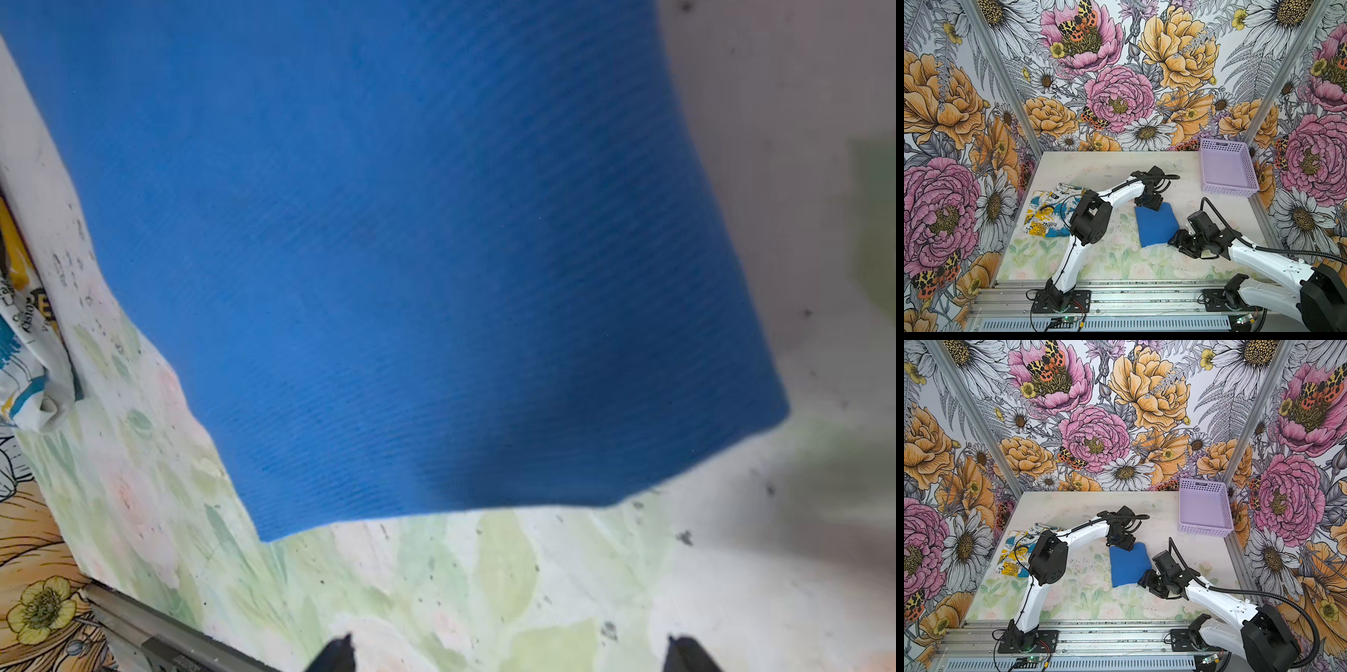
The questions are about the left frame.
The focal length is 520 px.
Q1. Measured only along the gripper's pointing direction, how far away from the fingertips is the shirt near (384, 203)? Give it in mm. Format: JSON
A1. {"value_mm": 32}

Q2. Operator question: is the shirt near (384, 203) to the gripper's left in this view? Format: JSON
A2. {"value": true}

